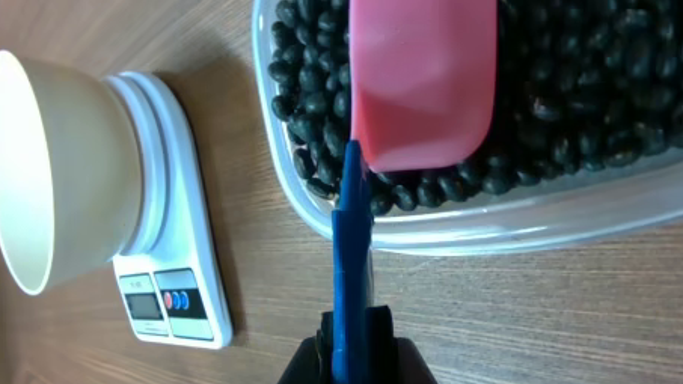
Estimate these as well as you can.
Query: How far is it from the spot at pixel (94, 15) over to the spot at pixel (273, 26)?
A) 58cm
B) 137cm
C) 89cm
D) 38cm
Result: D) 38cm
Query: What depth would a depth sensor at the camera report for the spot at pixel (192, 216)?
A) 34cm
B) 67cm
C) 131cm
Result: A) 34cm
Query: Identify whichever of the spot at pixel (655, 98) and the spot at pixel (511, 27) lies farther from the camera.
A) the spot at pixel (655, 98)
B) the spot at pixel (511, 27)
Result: B) the spot at pixel (511, 27)
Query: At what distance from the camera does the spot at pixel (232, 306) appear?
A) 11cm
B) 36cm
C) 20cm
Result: B) 36cm
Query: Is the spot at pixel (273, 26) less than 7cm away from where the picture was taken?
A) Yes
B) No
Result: B) No
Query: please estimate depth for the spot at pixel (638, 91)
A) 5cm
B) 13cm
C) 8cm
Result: B) 13cm
